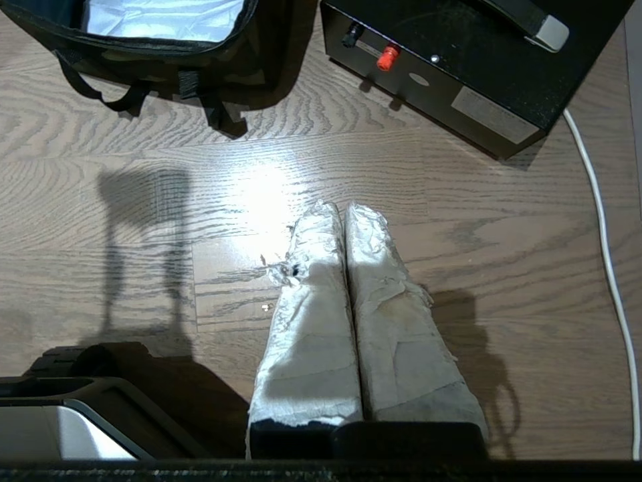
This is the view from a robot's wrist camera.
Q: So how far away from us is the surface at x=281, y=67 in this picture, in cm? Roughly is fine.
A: About 60 cm
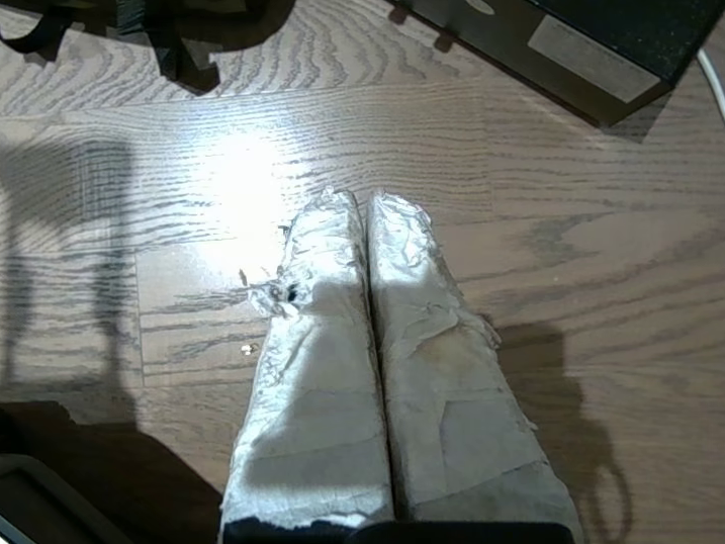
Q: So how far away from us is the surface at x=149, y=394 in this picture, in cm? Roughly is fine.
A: About 59 cm
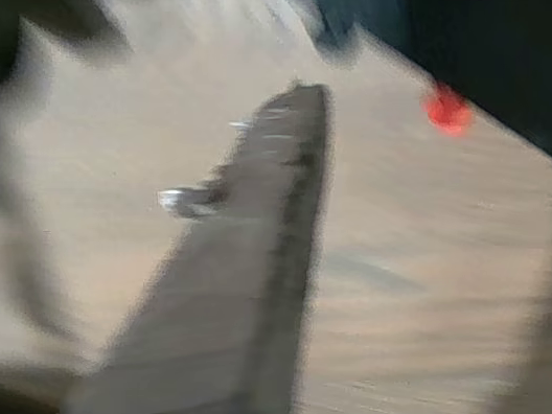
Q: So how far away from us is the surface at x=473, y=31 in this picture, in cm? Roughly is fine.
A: About 18 cm
